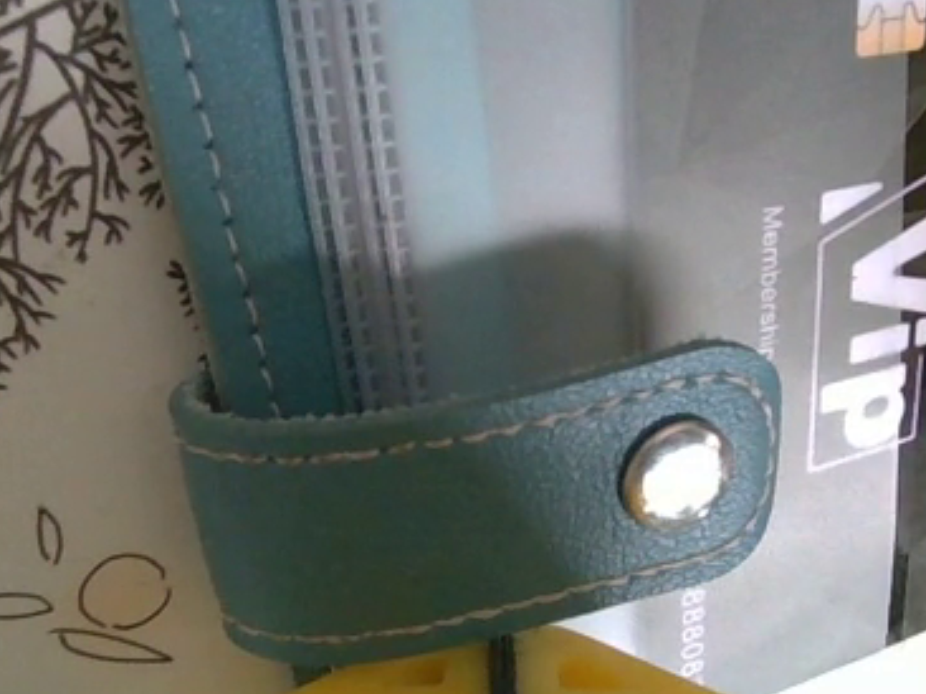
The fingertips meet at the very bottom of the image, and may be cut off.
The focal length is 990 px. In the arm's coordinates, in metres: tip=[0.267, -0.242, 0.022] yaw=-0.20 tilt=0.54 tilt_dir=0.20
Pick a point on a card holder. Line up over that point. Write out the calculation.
Card holder: at (208, 84)
Going straight down, the gripper lands at: (458, 629)
Error right in the picture ~ -0.023 m
Error up in the picture ~ 0.055 m
Picture right, in the arm's axes = (cos(yaw), sin(yaw)) = (cos(-0.20), sin(-0.20)) = (0.980, -0.199)
Picture up, in the arm's axes = (-sin(yaw), cos(yaw)) = (0.199, 0.980)
Move = error right * picture right + error up * picture up = -0.023 * (0.980, -0.199) + 0.055 * (0.199, 0.980) = (-0.012, 0.058) m
Target = tip + move = (0.267, -0.242) + (-0.012, 0.058) = (0.255, -0.184) m
Length of the move = sqrt((-0.012)**2 + 0.058**2) = 0.059 m
Lined up before the move (within 0.02 m)? 0.059 >= 0.02, so no
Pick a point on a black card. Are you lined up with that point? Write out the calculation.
Black card: at (853, 211)
Going straight down, the gripper lands at: (458, 629)
Error right in the picture ~ 0.036 m
Error up in the picture ~ 0.042 m
Picture right, in the arm's axes = (cos(yaw), sin(yaw)) = (cos(-0.20), sin(-0.20)) = (0.980, -0.199)
Picture up, in the arm's axes = (-sin(yaw), cos(yaw)) = (0.199, 0.980)
Move = error right * picture right + error up * picture up = 0.036 * (0.980, -0.199) + 0.042 * (0.199, 0.980) = (0.044, 0.034) m
Target = tip + move = (0.267, -0.242) + (0.044, 0.034) = (0.311, -0.208) m
Length of the move = sqrt(0.044**2 + 0.034**2) = 0.056 m
Lined up (within 0.02 m)? 0.056 >= 0.02, so no
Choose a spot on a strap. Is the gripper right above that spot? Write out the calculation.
Strap: at (449, 512)
Going straight down, the gripper lands at: (458, 629)
Error right in the picture ~ -0.011 m
Error up in the picture ~ 0.024 m
Picture right, in the arm's axes = (cos(yaw), sin(yaw)) = (cos(-0.20), sin(-0.20)) = (0.980, -0.199)
Picture up, in the arm's axes = (-sin(yaw), cos(yaw)) = (0.199, 0.980)
Move = error right * picture right + error up * picture up = -0.011 * (0.980, -0.199) + 0.024 * (0.199, 0.980) = (-0.006, 0.026) m
Target = tip + move = (0.267, -0.242) + (-0.006, 0.026) = (0.261, -0.216) m
Length of the move = sqrt((-0.006)**2 + 0.026**2) = 0.027 m
Lined up (within 0.02 m)? 0.027 >= 0.02, so no
